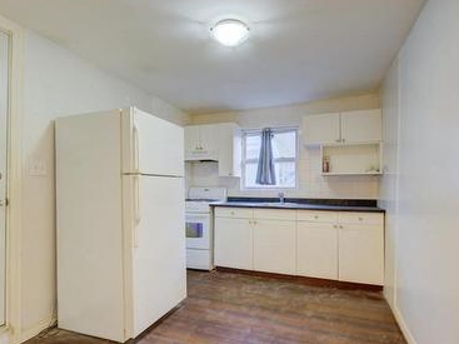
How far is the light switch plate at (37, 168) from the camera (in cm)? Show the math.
Edges: (28, 166), (47, 166)
Physical size: about 14.2 cm
Size in the image = 47 - 28 = 19 px
Focal length: about 270 px
Distance from the camera = focal length * physical size / size in the image = 270 * 14.2 / 19 = 201.8 cm
